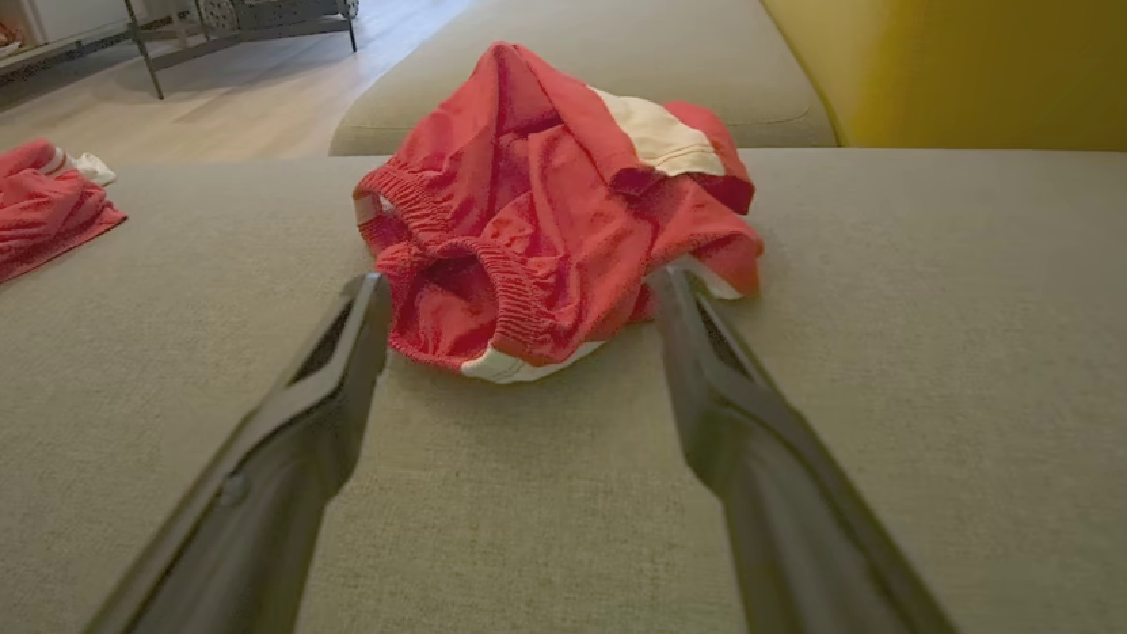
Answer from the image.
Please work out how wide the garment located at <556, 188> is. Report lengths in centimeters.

The garment located at <556, 188>: about 19.3 cm.

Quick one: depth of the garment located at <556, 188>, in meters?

0.333 m or so.

